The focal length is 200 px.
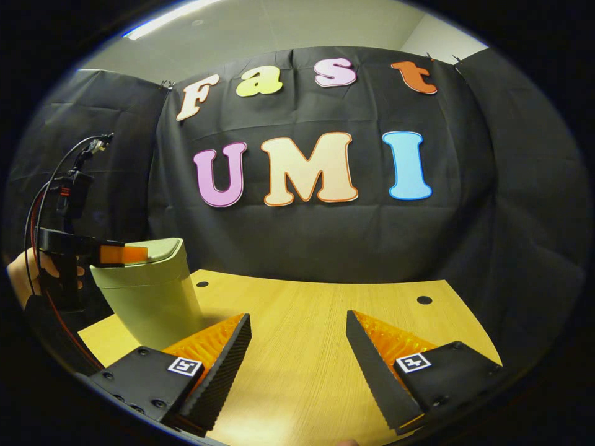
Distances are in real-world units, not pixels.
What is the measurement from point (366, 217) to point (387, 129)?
399 mm

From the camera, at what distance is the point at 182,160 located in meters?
0.862

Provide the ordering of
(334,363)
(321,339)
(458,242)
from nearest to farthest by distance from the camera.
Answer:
(334,363)
(321,339)
(458,242)

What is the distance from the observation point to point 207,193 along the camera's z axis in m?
0.832

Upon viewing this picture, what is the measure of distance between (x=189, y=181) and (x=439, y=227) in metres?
1.089

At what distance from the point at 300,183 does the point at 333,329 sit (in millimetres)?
561

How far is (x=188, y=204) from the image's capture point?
86.7 cm

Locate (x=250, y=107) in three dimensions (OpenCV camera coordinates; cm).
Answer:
(-20.4, -60.1, 77.4)

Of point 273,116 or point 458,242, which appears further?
point 273,116

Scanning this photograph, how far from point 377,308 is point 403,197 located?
437 mm

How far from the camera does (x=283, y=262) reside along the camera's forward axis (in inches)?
31.25

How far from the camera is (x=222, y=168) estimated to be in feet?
2.665

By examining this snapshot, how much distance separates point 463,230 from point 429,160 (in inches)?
13.21

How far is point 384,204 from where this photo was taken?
676mm

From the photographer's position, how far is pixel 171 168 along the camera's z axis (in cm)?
88.1

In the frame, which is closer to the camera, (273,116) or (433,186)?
(433,186)

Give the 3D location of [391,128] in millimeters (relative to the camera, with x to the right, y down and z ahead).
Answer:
(355, -418, 648)

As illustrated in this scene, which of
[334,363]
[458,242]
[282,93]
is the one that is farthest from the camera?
[282,93]

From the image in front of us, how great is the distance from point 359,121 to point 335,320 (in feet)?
2.546

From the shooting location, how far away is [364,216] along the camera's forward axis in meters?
0.697

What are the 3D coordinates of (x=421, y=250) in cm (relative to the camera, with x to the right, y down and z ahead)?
(46.4, 10.4, 66.0)

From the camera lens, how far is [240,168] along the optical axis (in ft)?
2.605

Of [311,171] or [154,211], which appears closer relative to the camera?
[311,171]
